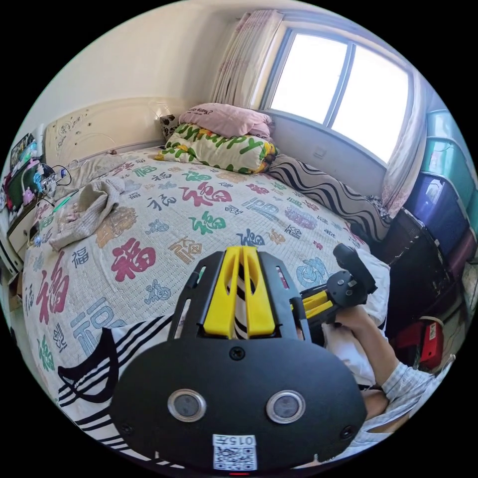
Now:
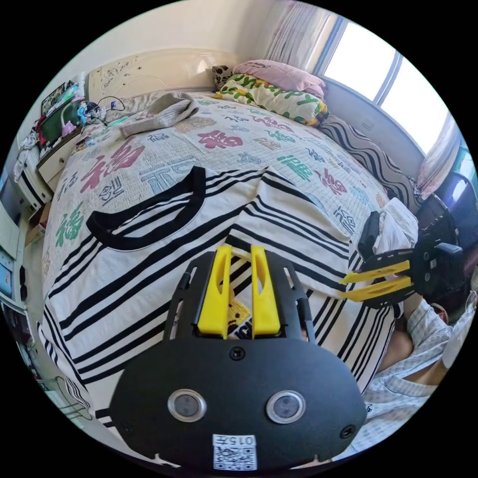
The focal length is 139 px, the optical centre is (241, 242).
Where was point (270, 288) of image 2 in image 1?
moved
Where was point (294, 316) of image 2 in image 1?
on the gripper
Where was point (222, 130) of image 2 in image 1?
[138, 236]
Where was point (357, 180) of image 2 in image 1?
[310, 244]
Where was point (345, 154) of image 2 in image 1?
[298, 199]
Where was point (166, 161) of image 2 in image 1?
[85, 308]
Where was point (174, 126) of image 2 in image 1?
[95, 233]
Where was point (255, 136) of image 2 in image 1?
[173, 238]
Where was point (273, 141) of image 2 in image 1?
[194, 239]
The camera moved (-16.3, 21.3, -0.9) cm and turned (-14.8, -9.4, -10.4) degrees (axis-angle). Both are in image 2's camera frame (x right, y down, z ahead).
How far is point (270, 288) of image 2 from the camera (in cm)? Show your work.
Match in image 1: it moved, so can't triangulate
Estimated depth: about 8.0 cm
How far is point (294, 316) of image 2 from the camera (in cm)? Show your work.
Match in image 1: it moves with the camera, so can't triangulate
Estimated depth: about 6.3 cm
